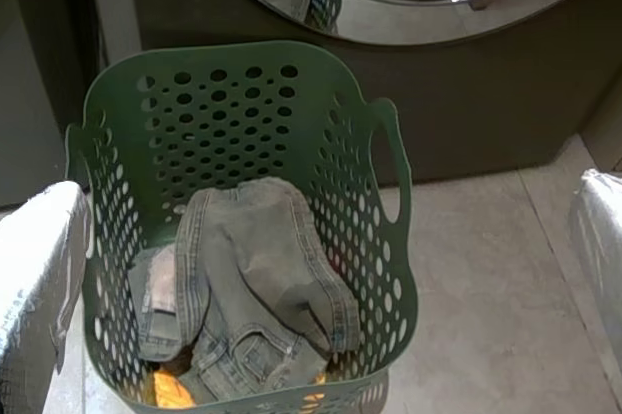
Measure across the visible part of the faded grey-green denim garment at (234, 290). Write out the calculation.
True span ≈ 18.1 cm
Edge pixels: (176, 301), (335, 272)
Span in pixels = √((335 - 176)² + (301 - 272)²) = 162 px
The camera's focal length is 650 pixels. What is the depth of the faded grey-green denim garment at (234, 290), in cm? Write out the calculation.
Depth = focal length · true span / span in pixels = 650 · 18.1 / 162 = 72.6 cm
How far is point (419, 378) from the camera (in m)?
0.848
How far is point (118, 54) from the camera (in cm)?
73.8
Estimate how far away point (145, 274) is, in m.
0.755
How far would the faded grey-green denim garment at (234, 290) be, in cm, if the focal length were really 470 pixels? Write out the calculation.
Depth = focal length · true span / span in pixels = 470 · 18.1 / 162 = 52.5 cm
